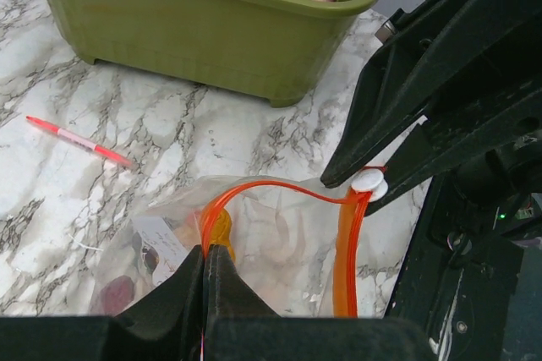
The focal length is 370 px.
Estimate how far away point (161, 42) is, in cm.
40.7
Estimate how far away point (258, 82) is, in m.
0.44
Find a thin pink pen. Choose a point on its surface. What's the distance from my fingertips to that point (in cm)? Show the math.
Where the fingertips would meet: at (207, 253), depth: about 14.9 cm
Thin pink pen: at (44, 124), depth: about 42.3 cm
Forward = object depth - fingertip depth = 42.3 - 14.9 = 27.4 cm
Right of the fingertips: about -20.3 cm
Down from the fingertips: about -11.5 cm
Distance = sqrt(forward^2 + right^2 + down^2) = sqrt(27.4^2 + (-20.3)^2 + (-11.5)^2) = 36.0 cm
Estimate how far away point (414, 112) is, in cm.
16.6
